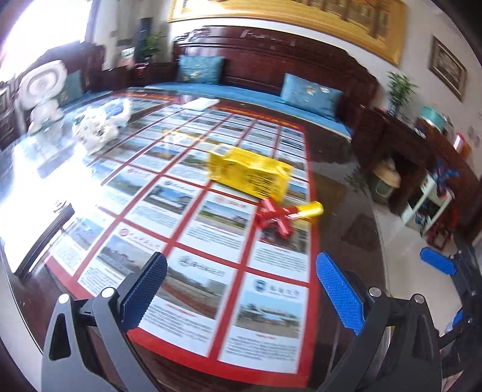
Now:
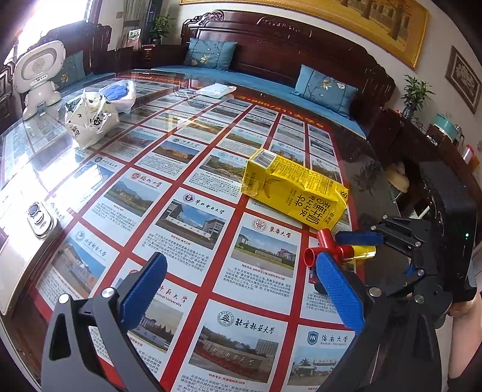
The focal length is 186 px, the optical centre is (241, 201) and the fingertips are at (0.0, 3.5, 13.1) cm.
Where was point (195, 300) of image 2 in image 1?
[164, 247]
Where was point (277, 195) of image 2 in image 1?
[235, 177]
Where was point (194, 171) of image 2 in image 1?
[174, 165]
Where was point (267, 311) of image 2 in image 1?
[219, 258]
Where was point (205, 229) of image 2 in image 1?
[178, 202]
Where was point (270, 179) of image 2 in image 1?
[227, 164]
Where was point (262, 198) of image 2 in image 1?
[224, 180]
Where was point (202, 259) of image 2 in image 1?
[172, 221]
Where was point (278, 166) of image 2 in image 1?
[232, 154]
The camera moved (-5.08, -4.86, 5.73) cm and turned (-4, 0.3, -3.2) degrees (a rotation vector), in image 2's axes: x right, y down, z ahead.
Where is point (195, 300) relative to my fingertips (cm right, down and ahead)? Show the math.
Same point in image 1: (164, 247)
Lens distortion: too large to triangulate
Estimated depth: about 13.4 cm
Right of the camera: about -3.9 cm
Down from the camera: about 8.2 cm
From the fingertips = (right, down, depth) - fingertips = (-3.9, 8.2, 13.4) - (0.0, 3.5, 13.1) = (-3.9, 4.7, 0.3) cm
Between the fingers? no
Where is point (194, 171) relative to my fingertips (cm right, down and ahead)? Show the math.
Same point in image 1: (174, 165)
Lens distortion: too large to triangulate
Estimated depth: about 24.0 cm
Right of the camera: about -6.4 cm
Down from the camera: about -4.0 cm
From the fingertips = (right, down, depth) - fingertips = (-6.4, -4.0, 24.0) - (0.0, 3.5, 13.1) = (-6.4, -7.5, 10.9) cm
Between the fingers? no
